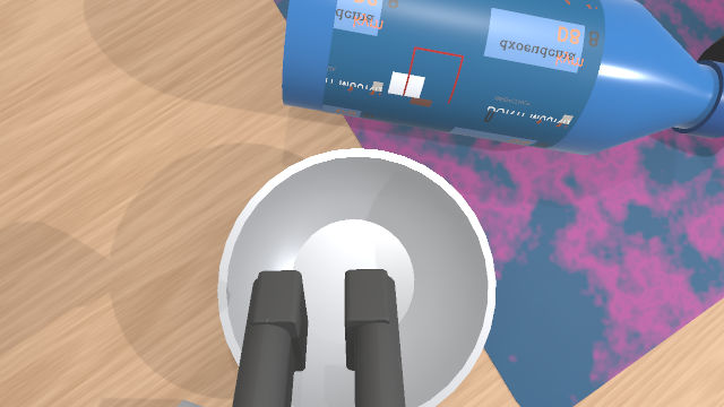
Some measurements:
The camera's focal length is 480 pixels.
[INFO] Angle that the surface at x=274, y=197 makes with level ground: 70 degrees
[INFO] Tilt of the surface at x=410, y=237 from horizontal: 36 degrees
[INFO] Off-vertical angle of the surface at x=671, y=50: 61 degrees
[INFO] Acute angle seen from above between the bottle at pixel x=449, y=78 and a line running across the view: 8 degrees
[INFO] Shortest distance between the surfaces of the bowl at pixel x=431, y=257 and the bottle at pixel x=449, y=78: 1.3 centimeters
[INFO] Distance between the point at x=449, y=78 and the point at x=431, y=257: 7.5 centimeters
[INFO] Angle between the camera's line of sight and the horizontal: 81 degrees
